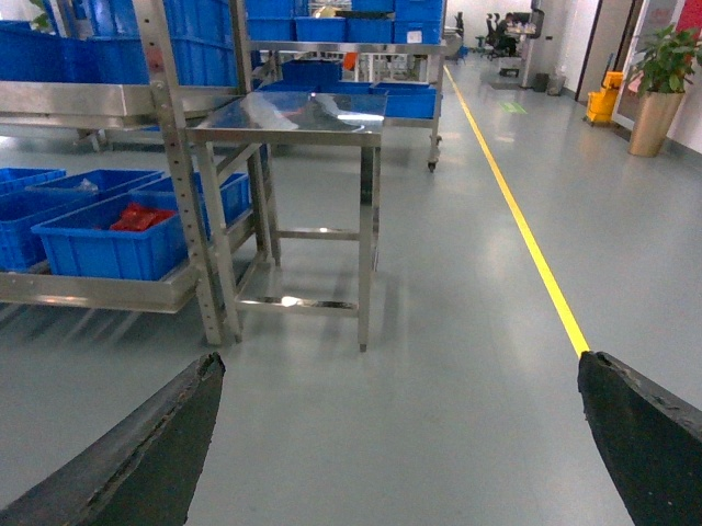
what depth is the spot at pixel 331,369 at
It's about 4.9 feet away.
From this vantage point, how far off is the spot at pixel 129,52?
About 4.7 feet from the camera.
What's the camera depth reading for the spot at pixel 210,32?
5.0 feet.
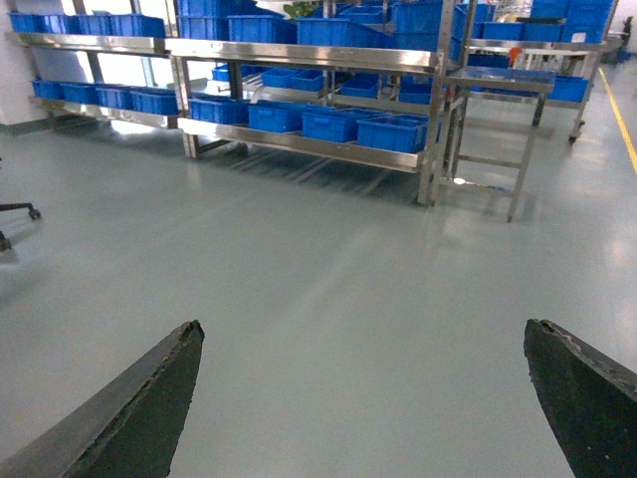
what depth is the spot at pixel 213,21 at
It's about 8.3 feet away.
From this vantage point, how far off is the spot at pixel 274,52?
About 7.8 feet from the camera.
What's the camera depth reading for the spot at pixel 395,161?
7.6 feet.
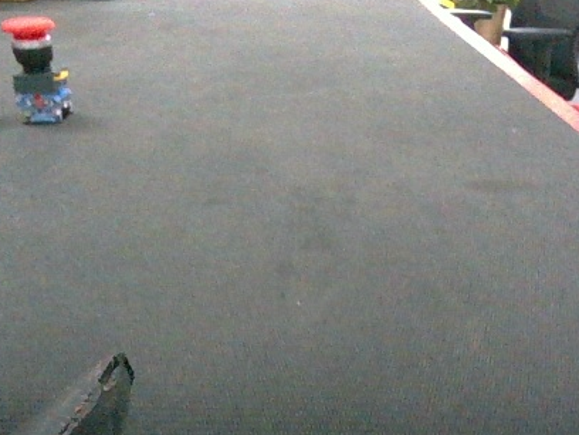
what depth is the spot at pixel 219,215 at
It's about 1.1 feet away.
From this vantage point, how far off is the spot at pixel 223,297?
About 0.9 feet from the camera.
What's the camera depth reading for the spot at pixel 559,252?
1.0 feet.
